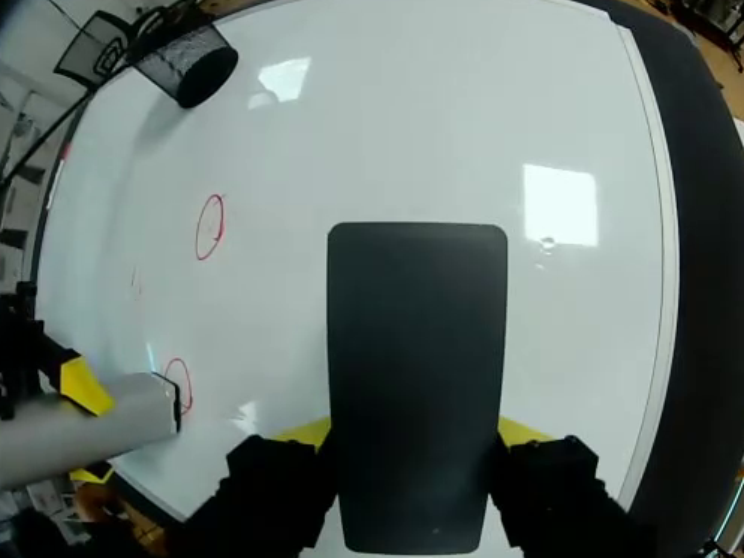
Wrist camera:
### Do you know how wide the eraser is? (in metres) Roughly is fine.
0.05

### What is the depth value of the eraser? (in metres) Roughly is fine.
0.08

